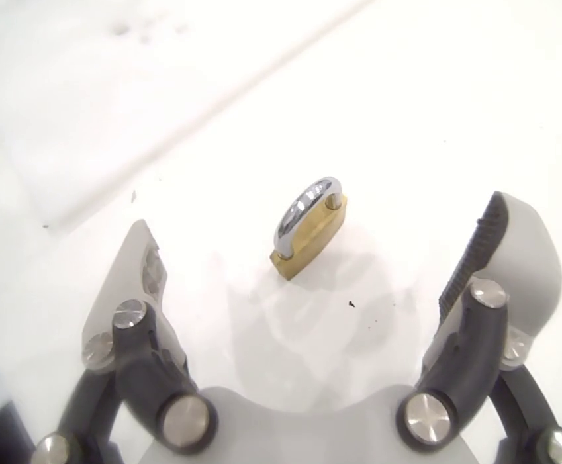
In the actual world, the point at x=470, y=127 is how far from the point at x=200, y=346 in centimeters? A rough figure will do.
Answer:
20
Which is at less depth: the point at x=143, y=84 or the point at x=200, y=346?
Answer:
point at x=200, y=346
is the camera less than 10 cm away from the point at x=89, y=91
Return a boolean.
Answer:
False
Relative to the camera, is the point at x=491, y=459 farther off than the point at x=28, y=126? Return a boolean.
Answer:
False
